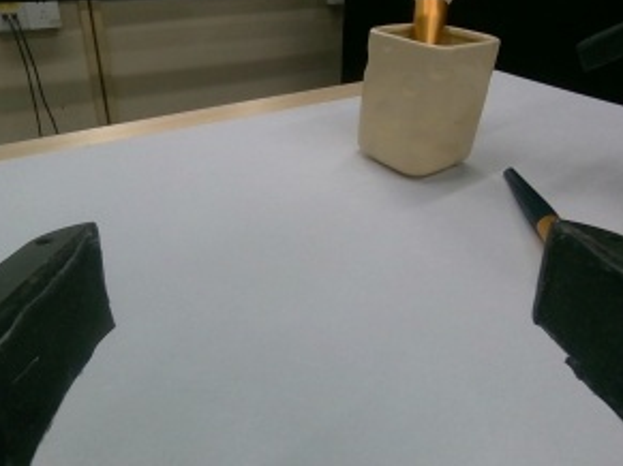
If an object sitting exactly at the photo's centre swapped places with the gold ferrule at (429, 18), which way would that object move, right or left? Right.
With the least rotation, the arm should get the gold ferrule at (429, 18) off the edge of the image. Should the camera yaw right or left? Left.
If the cream square cup at (427, 80) swapped spots with whatever lies at the centre of the frame, would the cream square cup at (427, 80) head right or left? Left.
